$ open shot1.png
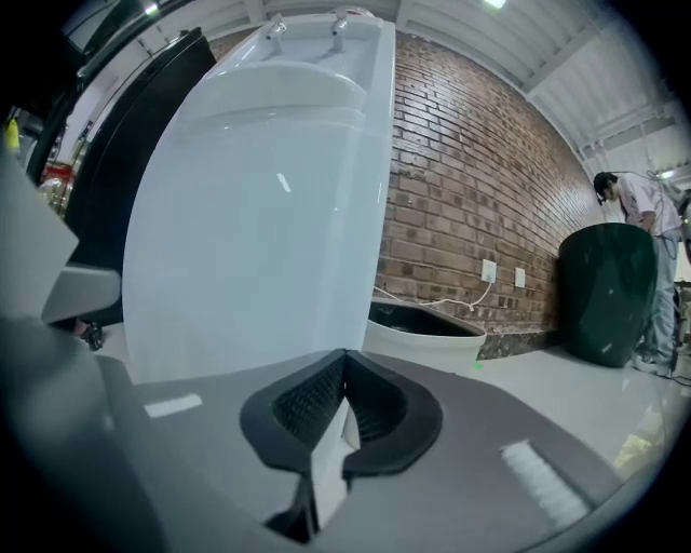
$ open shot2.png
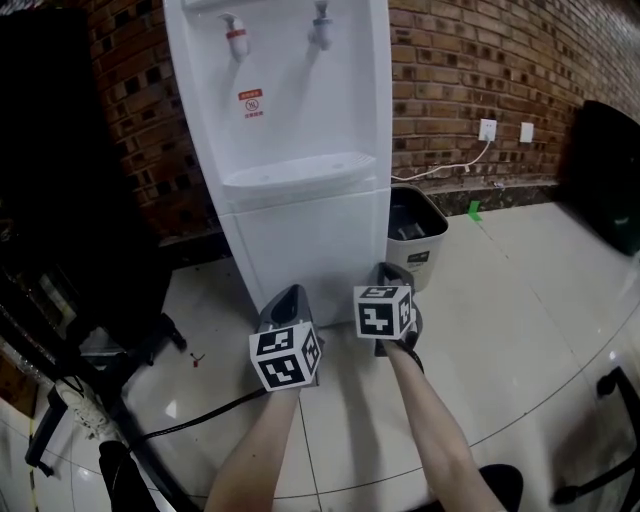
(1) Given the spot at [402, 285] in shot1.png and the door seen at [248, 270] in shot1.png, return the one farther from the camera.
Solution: The spot at [402, 285] in shot1.png
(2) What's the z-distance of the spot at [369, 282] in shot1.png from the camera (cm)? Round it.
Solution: Approximately 12 cm
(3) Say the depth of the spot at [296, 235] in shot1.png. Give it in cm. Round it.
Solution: Approximately 11 cm
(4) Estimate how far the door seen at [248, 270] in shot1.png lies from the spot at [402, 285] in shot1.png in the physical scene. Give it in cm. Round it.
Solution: Approximately 49 cm
